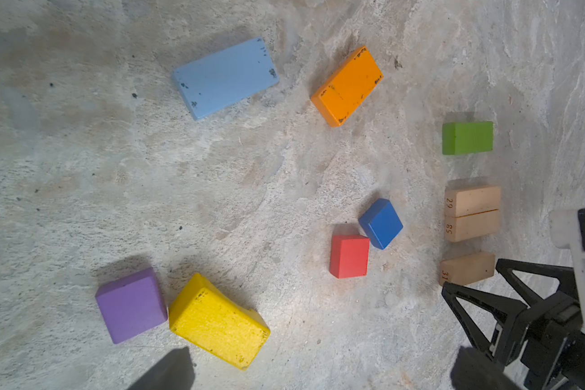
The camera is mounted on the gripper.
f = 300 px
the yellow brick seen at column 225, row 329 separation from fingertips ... 11.8 centimetres
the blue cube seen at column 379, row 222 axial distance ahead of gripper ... 15.9 centimetres
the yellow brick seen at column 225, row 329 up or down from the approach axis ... down
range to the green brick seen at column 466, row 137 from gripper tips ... 27.4 centimetres
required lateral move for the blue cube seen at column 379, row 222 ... right
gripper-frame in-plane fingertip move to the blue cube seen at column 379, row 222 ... 5.1 centimetres to the right, 5.3 centimetres down
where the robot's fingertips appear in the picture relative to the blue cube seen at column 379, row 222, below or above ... below
